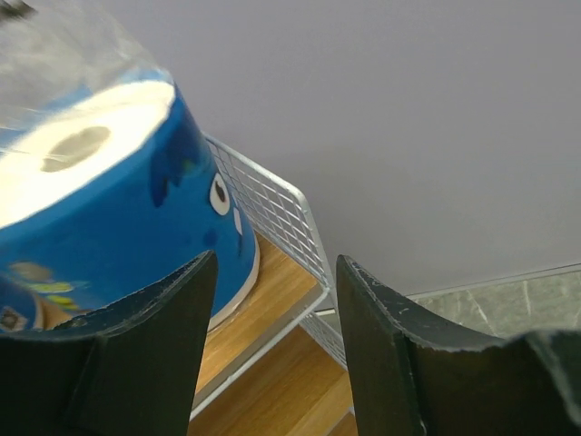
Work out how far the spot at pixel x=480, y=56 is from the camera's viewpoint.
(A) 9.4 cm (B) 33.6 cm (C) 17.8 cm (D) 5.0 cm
B
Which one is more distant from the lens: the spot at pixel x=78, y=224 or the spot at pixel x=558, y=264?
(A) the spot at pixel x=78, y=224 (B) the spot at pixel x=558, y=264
B
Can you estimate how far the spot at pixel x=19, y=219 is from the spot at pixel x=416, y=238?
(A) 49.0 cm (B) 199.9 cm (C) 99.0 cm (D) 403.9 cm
A
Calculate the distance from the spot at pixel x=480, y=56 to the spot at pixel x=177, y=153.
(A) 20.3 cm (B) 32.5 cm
B
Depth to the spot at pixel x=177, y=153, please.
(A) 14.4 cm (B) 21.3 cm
A
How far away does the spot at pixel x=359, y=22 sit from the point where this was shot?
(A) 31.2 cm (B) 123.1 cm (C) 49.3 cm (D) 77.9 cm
A
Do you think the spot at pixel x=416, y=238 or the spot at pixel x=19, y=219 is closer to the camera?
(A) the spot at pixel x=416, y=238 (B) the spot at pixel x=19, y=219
B
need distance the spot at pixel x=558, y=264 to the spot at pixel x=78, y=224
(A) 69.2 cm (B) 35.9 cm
A
